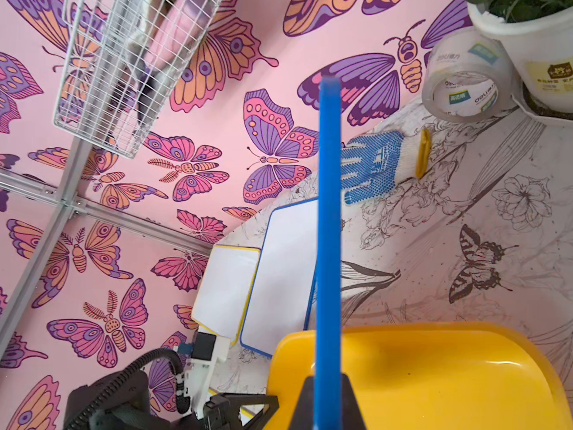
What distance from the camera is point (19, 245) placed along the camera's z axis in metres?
0.77

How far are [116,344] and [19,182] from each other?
431 millimetres

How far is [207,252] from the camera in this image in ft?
3.37

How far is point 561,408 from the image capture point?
0.563ft

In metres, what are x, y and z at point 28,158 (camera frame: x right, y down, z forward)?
(-0.573, -0.116, 0.751)

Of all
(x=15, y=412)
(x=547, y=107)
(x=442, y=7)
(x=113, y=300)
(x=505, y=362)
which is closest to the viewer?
(x=505, y=362)

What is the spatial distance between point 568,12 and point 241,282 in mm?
697

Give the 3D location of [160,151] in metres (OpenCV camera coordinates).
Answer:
(-0.272, -0.128, 0.697)

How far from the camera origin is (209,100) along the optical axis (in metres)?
0.57

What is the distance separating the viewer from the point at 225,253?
0.88 m

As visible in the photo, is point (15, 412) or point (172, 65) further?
point (15, 412)

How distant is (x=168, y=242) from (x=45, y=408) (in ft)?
1.46

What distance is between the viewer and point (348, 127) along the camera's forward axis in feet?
1.89

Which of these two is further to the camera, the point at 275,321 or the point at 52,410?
the point at 52,410

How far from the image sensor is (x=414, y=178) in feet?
1.41

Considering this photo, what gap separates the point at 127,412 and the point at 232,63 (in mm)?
463

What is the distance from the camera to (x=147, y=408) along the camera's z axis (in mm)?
328

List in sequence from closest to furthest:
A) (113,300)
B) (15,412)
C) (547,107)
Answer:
1. (547,107)
2. (15,412)
3. (113,300)

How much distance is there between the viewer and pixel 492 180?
330mm

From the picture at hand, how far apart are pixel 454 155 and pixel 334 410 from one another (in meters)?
0.41

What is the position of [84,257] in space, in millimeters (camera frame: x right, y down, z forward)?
(-515, 105, 837)

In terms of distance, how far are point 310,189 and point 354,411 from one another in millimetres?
596

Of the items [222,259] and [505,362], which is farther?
[222,259]
